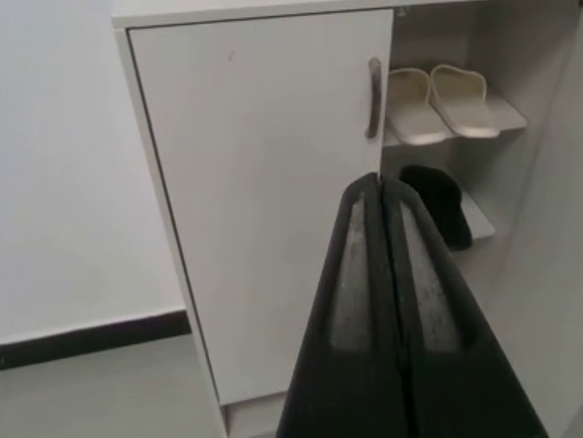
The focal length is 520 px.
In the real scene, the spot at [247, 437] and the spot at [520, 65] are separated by 79 cm, point to point.
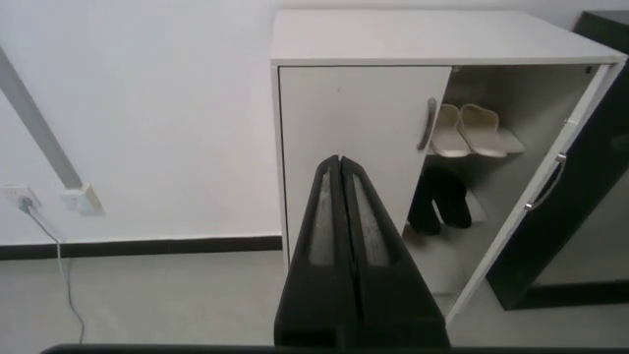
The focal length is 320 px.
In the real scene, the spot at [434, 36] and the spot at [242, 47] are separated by 40 cm, point to point.
